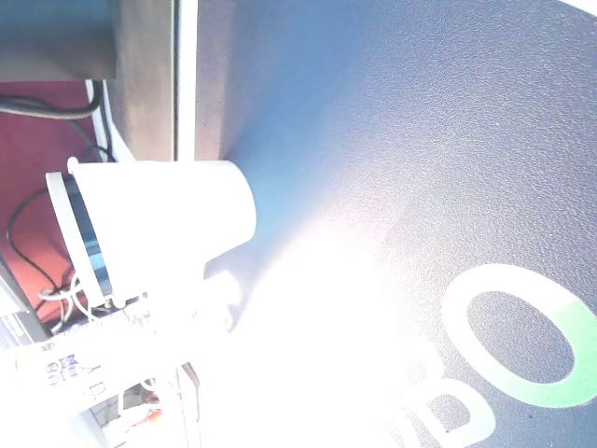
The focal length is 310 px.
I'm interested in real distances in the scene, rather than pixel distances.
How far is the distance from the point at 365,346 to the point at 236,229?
0.270 feet

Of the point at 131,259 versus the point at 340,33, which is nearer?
the point at 340,33

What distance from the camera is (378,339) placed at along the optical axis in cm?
12.0

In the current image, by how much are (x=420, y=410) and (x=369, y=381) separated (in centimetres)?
2.3

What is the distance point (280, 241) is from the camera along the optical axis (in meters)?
0.15

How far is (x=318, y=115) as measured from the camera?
112 mm

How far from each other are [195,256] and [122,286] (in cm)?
3.3

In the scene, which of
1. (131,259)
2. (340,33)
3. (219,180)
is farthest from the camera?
(219,180)

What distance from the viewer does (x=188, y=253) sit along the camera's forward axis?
0.471 ft

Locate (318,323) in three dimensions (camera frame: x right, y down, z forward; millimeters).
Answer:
(8, 42, 148)

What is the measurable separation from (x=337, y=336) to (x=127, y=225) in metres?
0.10

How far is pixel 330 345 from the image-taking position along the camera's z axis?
0.15 m

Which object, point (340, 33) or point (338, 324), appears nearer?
point (340, 33)

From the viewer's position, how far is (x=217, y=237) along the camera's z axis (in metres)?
0.15

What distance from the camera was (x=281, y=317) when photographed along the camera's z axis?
0.18m

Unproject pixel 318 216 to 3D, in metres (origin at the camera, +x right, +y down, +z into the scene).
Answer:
(0.007, -0.007, 0.126)

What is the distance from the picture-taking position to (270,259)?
16.6 centimetres

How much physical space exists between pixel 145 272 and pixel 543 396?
0.464 ft

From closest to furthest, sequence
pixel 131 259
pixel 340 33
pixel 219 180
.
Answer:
pixel 340 33 → pixel 131 259 → pixel 219 180

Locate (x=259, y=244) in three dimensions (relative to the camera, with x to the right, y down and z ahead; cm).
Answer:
(-2.3, 0.5, 16.9)

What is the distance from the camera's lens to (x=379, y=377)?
12.6 centimetres

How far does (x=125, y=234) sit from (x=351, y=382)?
11.5cm
